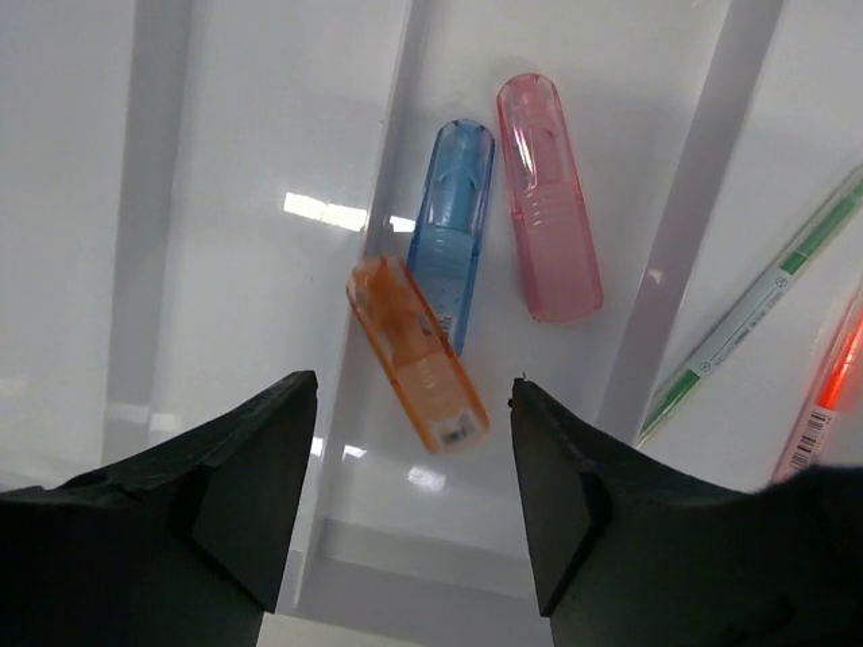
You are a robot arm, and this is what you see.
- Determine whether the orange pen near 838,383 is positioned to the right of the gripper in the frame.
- Yes.
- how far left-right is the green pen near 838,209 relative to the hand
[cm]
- Right 15.3 cm.
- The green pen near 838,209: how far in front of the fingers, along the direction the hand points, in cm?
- 7.3 cm.
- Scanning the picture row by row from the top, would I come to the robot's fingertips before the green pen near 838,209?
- No.
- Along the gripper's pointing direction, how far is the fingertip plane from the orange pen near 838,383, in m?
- 0.032 m.
